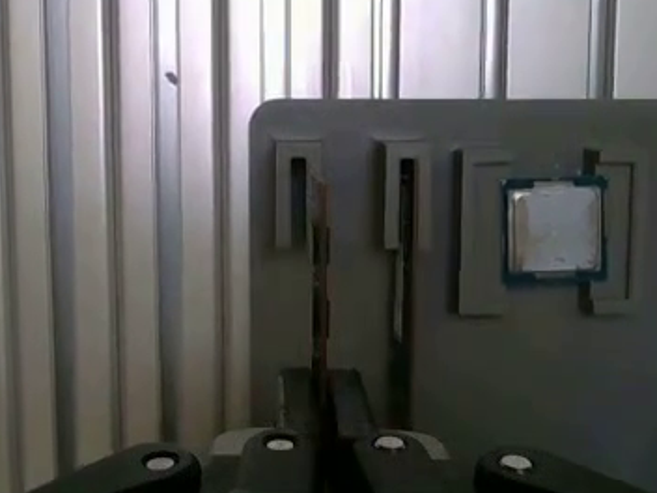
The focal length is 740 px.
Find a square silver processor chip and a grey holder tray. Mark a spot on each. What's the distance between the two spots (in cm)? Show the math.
Square silver processor chip: at (555, 217), depth: about 25.1 cm
Grey holder tray: at (581, 372), depth: about 26.8 cm
Gap across the image: about 6.0 cm
Depth gap = 26.8 - 25.1 = 1.7 cm
Straight-line distance = sqrt(gap across the image^2 + depth gap^2) = sqrt(6.0^2 + 1.7^2) = 6.2 cm
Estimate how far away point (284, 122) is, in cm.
26.1
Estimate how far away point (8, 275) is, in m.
0.274
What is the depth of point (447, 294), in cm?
26.5
